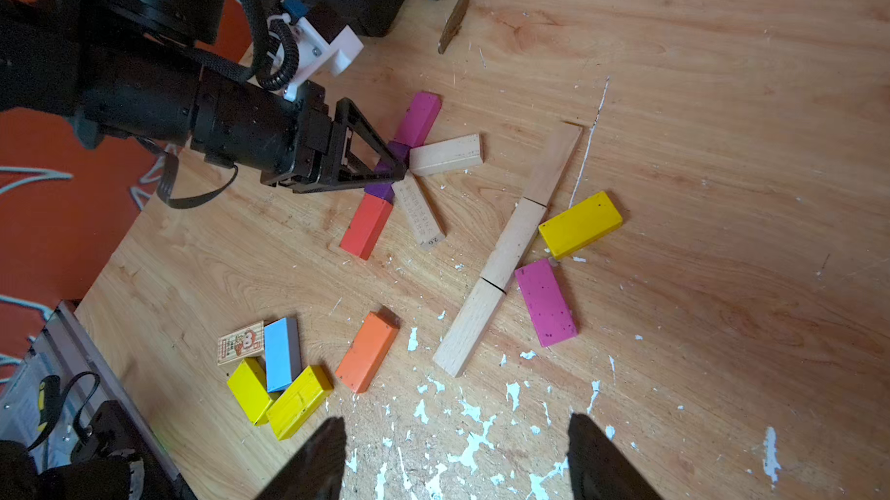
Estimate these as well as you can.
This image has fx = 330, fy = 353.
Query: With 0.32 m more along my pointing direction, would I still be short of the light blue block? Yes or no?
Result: no
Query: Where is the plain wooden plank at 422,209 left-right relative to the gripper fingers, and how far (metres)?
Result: left: 0.04 m
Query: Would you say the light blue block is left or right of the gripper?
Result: left
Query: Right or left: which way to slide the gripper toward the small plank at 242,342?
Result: left
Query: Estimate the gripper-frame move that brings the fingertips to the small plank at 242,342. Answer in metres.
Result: left: 0.23 m, then down: 0.15 m, then forward: 0.20 m
